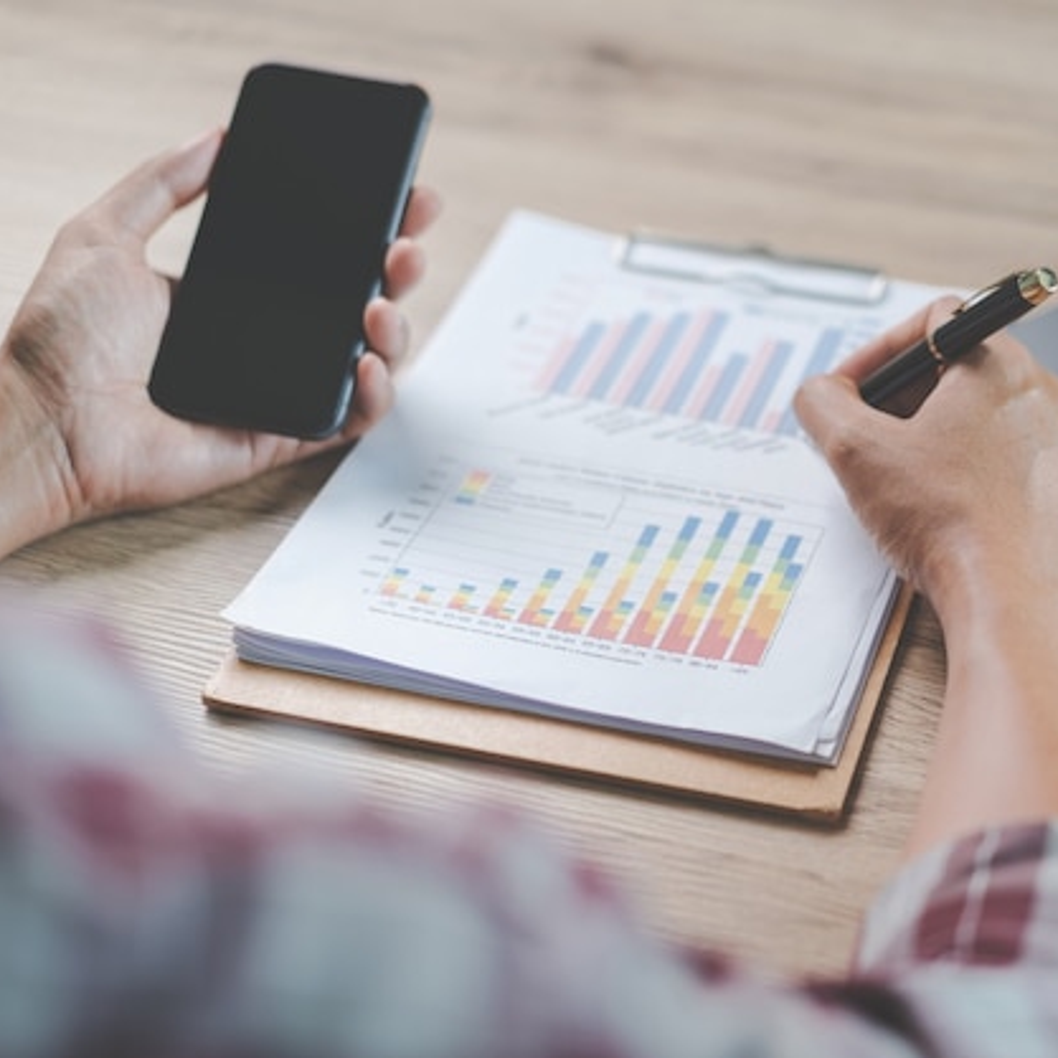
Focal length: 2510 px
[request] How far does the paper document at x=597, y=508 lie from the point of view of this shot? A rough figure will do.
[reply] 97 centimetres
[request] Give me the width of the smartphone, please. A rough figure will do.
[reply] 8 centimetres
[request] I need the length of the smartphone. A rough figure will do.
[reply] 15 centimetres
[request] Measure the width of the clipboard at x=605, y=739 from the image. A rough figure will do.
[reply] 23 centimetres
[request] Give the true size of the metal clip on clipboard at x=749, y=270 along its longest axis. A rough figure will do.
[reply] 12 centimetres
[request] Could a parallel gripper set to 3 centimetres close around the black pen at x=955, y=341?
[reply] yes
